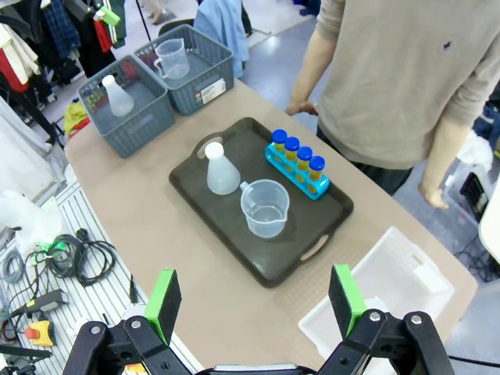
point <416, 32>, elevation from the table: 366 millimeters
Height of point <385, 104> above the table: 168 millimeters
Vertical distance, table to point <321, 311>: 0 millimeters
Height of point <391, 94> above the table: 200 millimeters
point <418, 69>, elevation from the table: 290 millimeters
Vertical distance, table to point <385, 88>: 206 millimeters
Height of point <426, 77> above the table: 281 millimeters
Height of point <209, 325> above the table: 0 millimeters
